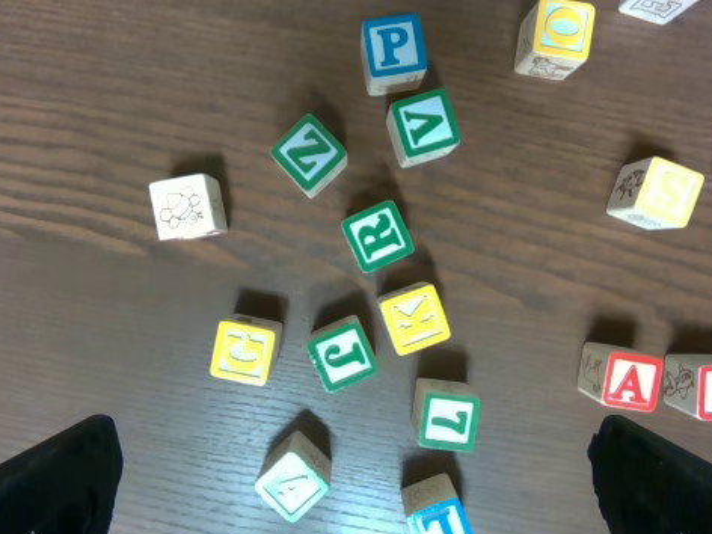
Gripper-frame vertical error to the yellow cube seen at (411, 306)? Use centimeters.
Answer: The gripper should go 5.7 cm down.
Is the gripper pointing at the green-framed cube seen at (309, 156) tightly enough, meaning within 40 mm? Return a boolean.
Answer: true
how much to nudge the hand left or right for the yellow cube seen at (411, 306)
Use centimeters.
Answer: Something like 3.1 cm to the right.
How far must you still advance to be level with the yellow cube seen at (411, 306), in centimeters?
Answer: Approximately 15.1 cm.
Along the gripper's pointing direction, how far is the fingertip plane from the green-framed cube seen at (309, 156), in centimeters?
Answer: 18.2 cm along the approach axis.
